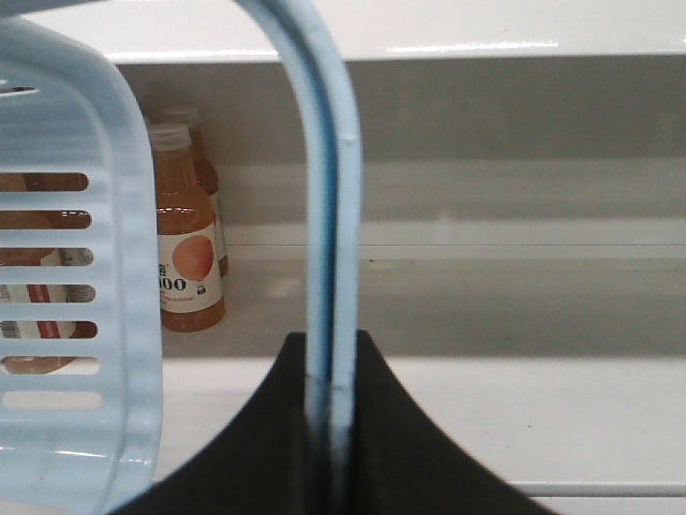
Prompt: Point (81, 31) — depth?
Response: 0.254 meters

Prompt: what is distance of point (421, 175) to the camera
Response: 0.618 meters

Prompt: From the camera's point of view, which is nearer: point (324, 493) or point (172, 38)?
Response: point (324, 493)

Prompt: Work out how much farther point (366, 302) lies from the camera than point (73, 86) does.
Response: 0.372 meters

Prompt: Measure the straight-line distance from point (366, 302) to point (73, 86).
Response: 0.415 meters

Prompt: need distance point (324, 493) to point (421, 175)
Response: 0.553 meters

